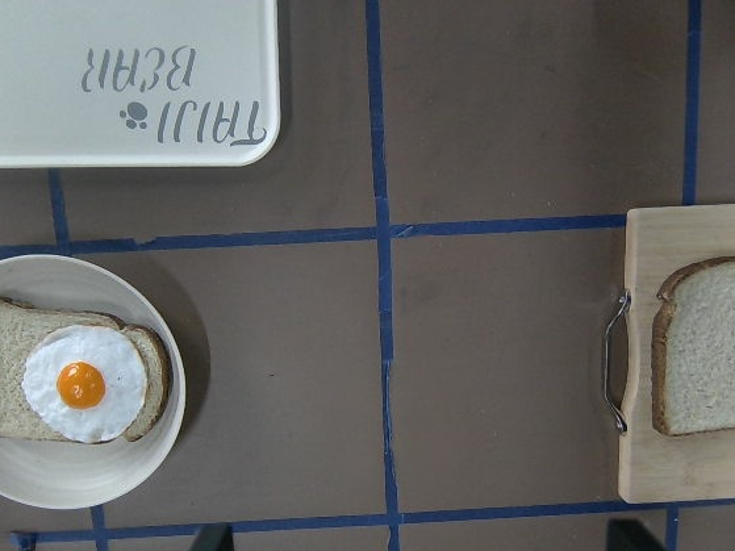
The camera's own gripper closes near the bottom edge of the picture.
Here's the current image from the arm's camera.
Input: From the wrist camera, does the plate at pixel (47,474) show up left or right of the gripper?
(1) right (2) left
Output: (2) left
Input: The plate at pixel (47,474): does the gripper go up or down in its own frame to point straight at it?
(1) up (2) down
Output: (2) down
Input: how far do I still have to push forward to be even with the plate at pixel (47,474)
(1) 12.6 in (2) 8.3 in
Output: (1) 12.6 in
